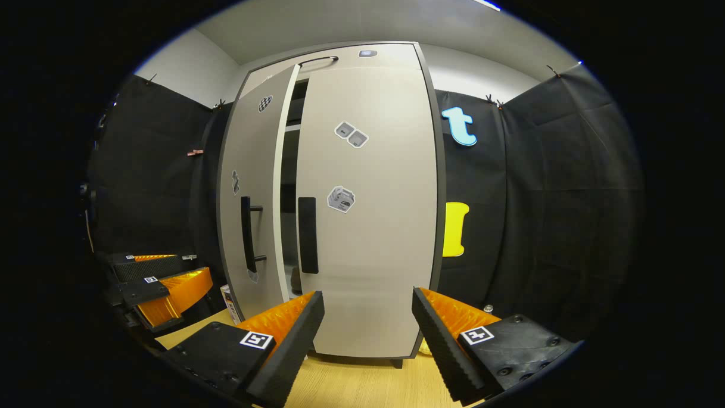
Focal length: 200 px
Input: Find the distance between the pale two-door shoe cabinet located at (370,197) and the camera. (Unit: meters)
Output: 0.312 m
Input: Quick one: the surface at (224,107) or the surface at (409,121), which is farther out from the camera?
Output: The surface at (224,107)
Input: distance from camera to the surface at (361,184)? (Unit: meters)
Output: 0.312 m
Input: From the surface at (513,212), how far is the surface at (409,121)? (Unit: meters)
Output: 0.882 m
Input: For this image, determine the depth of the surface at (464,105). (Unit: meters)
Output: 0.879 m
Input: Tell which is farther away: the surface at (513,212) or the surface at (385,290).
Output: The surface at (513,212)
